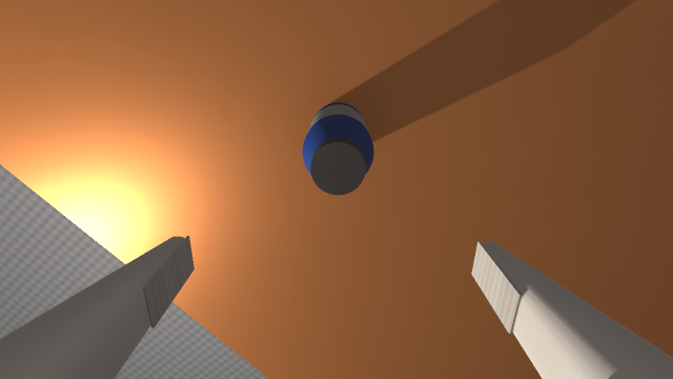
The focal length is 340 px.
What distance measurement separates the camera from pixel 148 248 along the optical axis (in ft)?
1.092

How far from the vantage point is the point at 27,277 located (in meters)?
1.413

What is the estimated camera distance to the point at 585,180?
1.002ft

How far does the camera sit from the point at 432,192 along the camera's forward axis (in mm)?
310

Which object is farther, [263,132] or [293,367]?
[293,367]

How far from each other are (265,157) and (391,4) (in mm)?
159

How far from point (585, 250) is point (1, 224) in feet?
6.055

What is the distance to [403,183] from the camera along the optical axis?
0.308 m

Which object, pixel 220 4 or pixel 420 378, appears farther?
pixel 420 378

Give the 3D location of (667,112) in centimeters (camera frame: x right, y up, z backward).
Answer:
(27.7, 6.5, -28.4)

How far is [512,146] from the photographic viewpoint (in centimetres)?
29.5

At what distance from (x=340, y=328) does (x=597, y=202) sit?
0.917ft

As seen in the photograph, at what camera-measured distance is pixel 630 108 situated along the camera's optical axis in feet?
0.929

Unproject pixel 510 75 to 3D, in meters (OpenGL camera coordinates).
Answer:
(0.141, 0.092, -0.274)

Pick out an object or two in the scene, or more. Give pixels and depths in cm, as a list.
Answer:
- bottle (338, 153): 18.1 cm

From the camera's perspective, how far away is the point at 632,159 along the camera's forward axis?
298 millimetres

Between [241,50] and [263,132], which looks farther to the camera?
[263,132]

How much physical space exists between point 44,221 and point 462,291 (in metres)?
1.596
